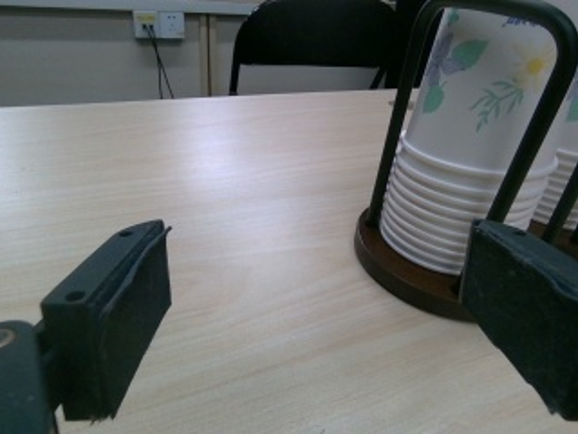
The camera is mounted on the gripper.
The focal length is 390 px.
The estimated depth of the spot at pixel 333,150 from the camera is 0.37 m.
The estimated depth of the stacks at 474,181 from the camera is 0.17 m.
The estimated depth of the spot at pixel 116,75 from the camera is 1.34 m.
